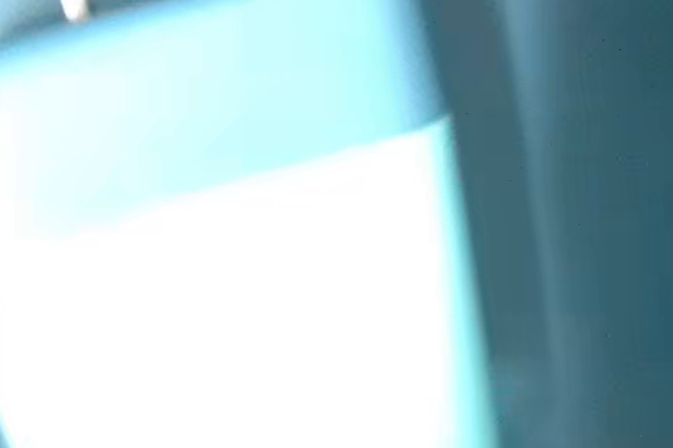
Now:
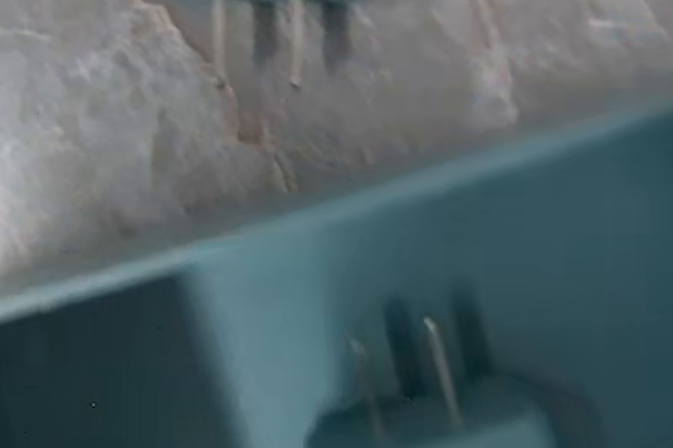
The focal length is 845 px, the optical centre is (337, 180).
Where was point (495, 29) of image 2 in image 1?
out of view
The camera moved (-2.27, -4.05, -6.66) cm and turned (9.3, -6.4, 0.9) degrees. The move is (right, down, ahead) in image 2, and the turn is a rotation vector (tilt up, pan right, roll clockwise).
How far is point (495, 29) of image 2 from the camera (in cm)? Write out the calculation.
Match in image 1: out of view, so can't triangulate
Estimated depth ≈ 16.0 cm
